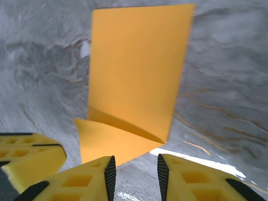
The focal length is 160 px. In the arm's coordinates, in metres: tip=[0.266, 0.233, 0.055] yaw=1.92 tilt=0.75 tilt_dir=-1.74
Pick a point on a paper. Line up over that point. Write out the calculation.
Paper: pixel (138, 75)
Spot straight below the gripper: (169, 142)
Error right in the image ≈ -0.027 m
Error up in the image ≈ 0.052 m
Image right, in the arm's axes = (cos(yaw), sin(yaw)) = (cos(1.92), sin(1.92)) = (-0.342, 0.940)
Image up, in the arm's axes = (-sin(yaw), cos(yaw)) = (-0.940, -0.342)
Move = error right · image right + error up · image up = -0.027 · (-0.342, 0.940) + 0.052 · (-0.940, -0.342) = (-0.040, -0.043) m
Target = tip + move = (0.266, 0.233) + (-0.040, -0.043) = (0.226, 0.190) m
Length of the move = √((-0.040)² + (-0.043)²) = 0.059 m
Lined up before moving (within 0.02 m)? 0.059 ≥ 0.02, so no
